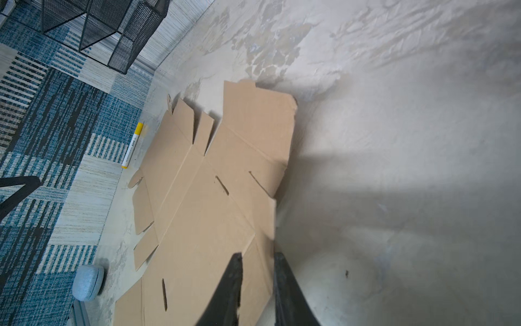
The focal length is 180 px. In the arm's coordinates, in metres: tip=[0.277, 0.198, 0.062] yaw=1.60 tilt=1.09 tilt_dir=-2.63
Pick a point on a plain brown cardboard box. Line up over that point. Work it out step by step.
Plain brown cardboard box: at (203, 200)
Spot straight below the gripper: (307, 263)
Error right in the image ≈ -0.133 m
Error up in the image ≈ 0.061 m
Image right, in the arm's axes = (cos(yaw), sin(yaw)) = (cos(1.60), sin(1.60)) = (-0.029, 1.000)
Image up, in the arm's axes = (-sin(yaw), cos(yaw)) = (-1.000, -0.029)
Move = error right × image right + error up × image up = -0.133 × (-0.029, 1.000) + 0.061 × (-1.000, -0.029) = (-0.057, -0.135) m
Goal = tip + move = (0.277, 0.198) + (-0.057, -0.135) = (0.220, 0.063) m
Distance to move = √((-0.057)² + (-0.135)²) = 0.147 m
Lined up before the move (within 0.02 m)? 0.147 ≥ 0.02, so no
